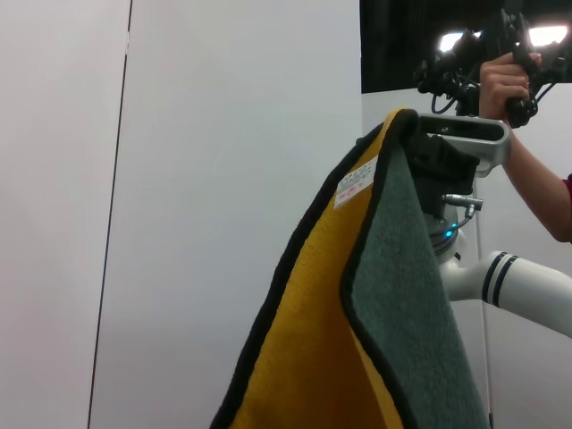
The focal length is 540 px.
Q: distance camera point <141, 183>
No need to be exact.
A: 88 centimetres
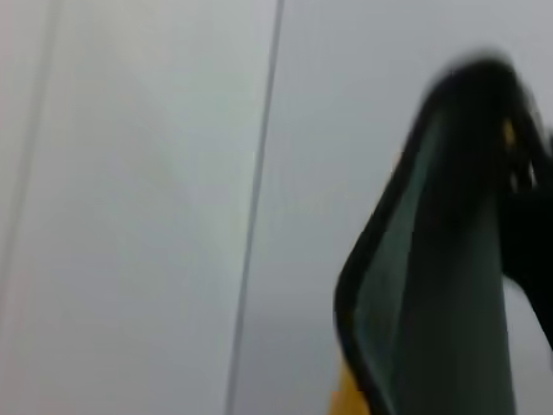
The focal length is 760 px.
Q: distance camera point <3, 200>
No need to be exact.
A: 54 centimetres
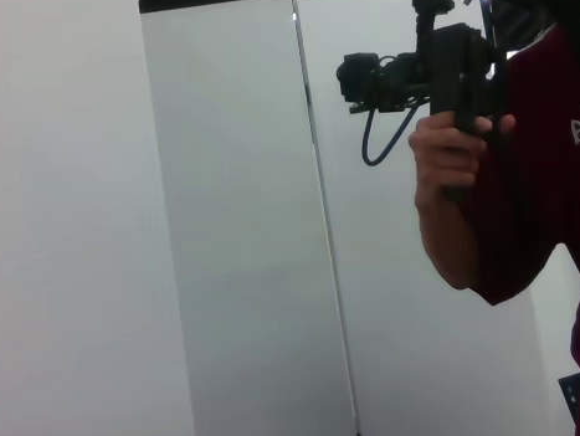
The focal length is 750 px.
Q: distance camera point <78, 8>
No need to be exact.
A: 84 centimetres
